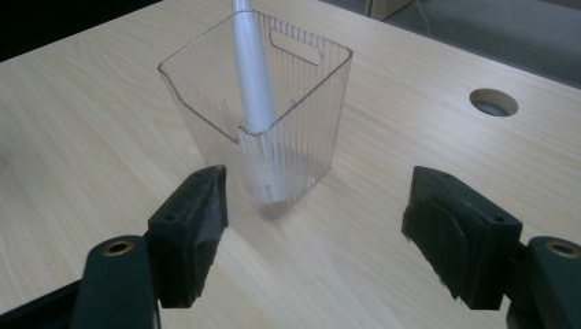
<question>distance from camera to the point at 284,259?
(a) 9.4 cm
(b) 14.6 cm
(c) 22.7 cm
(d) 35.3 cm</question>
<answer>(c) 22.7 cm</answer>
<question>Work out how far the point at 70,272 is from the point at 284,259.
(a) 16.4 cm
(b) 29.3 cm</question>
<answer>(a) 16.4 cm</answer>
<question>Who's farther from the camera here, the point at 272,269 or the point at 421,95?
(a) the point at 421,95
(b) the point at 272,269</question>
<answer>(a) the point at 421,95</answer>
